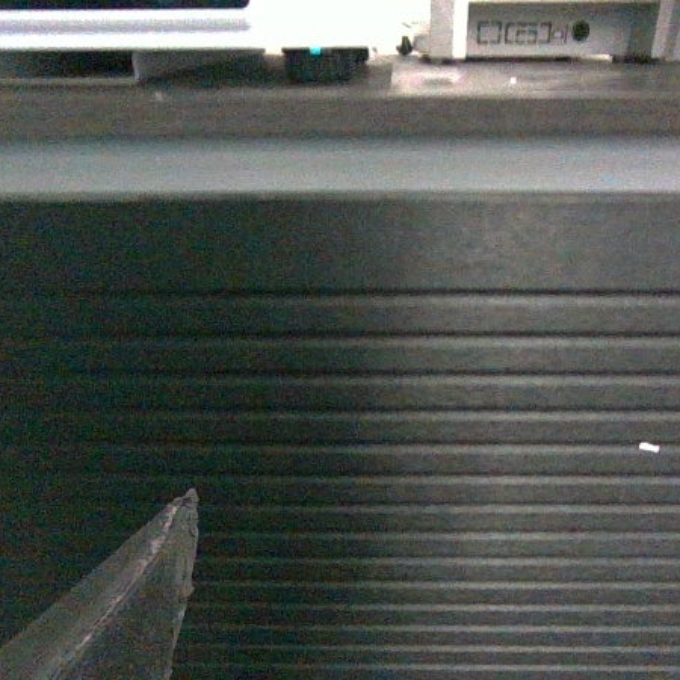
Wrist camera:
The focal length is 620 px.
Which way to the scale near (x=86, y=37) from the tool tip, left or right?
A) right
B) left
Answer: B) left
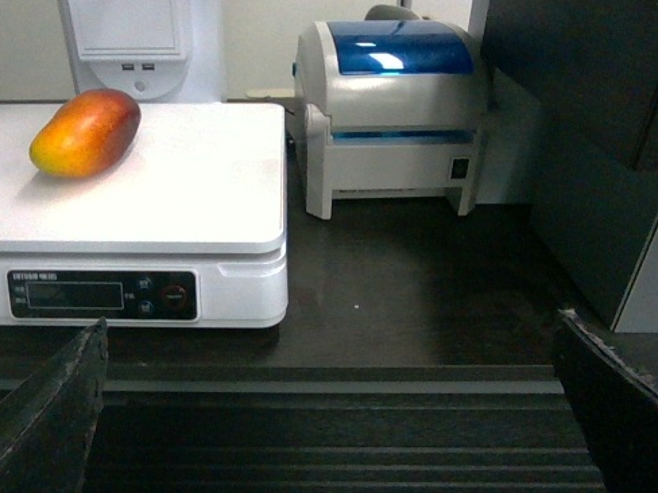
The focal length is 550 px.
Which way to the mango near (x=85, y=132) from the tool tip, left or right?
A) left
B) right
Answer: A) left
